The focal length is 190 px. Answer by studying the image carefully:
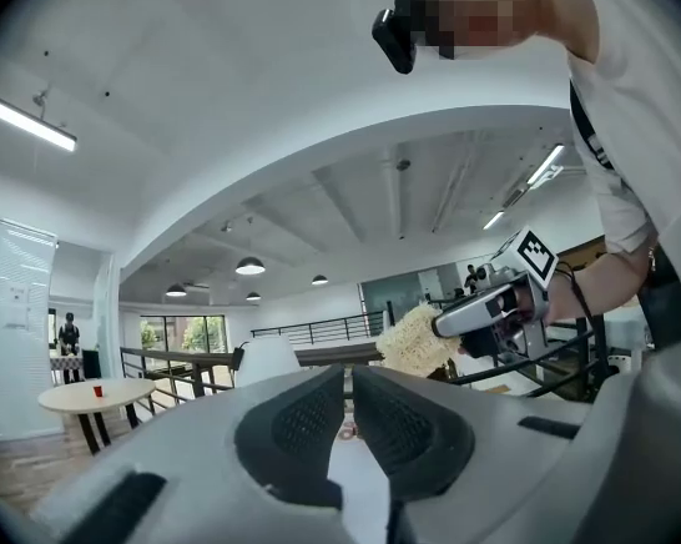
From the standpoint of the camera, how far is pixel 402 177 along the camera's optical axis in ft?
11.504

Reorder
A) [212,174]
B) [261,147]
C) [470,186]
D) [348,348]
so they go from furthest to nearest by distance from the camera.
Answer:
1. [470,186]
2. [212,174]
3. [261,147]
4. [348,348]

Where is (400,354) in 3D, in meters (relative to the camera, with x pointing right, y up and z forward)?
(0.068, -0.095, 0.197)

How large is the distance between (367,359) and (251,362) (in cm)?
55.0

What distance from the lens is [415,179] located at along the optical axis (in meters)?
3.537

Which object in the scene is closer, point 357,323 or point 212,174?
point 212,174

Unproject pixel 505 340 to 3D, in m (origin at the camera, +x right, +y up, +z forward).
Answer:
(0.199, -0.083, 0.174)

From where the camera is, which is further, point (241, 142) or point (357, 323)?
point (357, 323)

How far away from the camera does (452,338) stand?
7.56 inches

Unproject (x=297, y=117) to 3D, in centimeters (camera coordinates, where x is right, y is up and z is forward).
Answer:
(-33.1, 114.2, 116.2)

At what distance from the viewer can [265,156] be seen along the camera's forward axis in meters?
1.160

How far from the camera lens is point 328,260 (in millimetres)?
7057

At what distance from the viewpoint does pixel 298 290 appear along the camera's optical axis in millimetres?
7123

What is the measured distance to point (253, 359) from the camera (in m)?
0.451

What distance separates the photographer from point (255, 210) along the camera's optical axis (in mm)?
3665

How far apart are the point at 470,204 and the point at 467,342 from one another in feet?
18.795

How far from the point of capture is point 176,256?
4497mm

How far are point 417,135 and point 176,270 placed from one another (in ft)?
21.211

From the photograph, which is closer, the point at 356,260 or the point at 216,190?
the point at 216,190

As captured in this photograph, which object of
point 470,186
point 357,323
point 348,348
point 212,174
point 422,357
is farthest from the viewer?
point 357,323

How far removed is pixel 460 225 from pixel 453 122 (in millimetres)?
5985

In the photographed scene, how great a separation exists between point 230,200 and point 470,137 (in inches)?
140.49

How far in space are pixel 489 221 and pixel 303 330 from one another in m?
7.771
